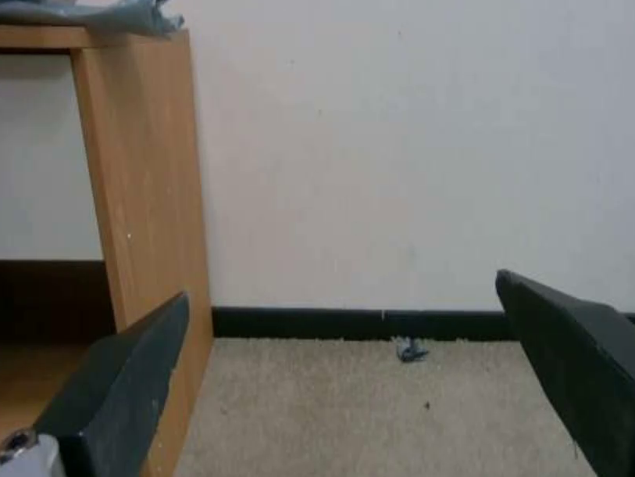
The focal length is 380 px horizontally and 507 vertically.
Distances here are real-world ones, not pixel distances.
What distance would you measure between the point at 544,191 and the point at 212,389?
2.261ft

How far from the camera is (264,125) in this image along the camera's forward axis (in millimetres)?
689

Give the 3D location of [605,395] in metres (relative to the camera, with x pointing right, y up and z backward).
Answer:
(0.061, -0.025, -0.080)

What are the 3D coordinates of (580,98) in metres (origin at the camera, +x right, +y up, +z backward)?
(0.470, 0.187, -0.684)

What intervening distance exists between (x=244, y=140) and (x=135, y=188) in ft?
0.947

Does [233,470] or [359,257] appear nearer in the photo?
[233,470]

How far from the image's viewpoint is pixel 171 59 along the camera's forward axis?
54.8 cm

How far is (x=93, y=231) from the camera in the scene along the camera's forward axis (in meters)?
0.383

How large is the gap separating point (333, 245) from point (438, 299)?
24.6cm

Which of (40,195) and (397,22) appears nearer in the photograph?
(40,195)

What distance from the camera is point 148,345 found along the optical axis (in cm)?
9.7

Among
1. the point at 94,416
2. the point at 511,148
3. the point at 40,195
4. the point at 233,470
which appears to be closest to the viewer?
the point at 94,416

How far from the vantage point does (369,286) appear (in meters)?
0.797

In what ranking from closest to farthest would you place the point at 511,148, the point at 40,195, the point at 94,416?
the point at 94,416
the point at 40,195
the point at 511,148

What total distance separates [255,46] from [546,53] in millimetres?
496

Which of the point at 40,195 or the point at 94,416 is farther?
the point at 40,195

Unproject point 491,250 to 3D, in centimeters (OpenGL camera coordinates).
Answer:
(35.5, -1.9, -77.8)

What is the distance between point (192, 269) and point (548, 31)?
673 millimetres

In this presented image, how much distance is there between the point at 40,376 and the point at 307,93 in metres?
0.548

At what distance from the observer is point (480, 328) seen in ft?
2.740

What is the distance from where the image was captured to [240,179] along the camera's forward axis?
0.718m

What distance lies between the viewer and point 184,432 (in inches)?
23.81

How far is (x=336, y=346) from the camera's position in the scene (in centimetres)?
80.4
